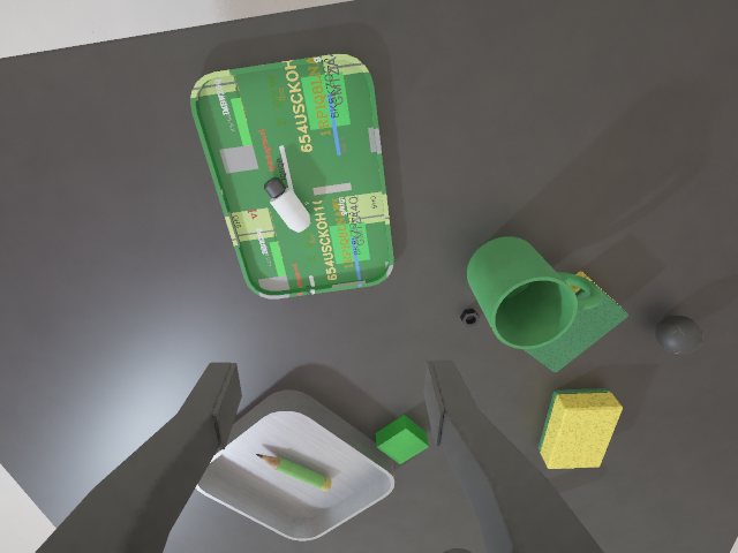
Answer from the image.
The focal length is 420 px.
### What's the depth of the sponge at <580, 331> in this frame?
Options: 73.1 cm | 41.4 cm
41.4 cm

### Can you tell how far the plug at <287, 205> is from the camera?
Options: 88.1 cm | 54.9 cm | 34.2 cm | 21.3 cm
34.2 cm

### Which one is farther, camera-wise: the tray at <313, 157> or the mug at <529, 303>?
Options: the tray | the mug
the mug

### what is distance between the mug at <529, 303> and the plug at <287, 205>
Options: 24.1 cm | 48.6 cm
24.1 cm

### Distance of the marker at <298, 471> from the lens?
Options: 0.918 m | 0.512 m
0.512 m

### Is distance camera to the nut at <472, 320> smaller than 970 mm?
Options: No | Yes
Yes

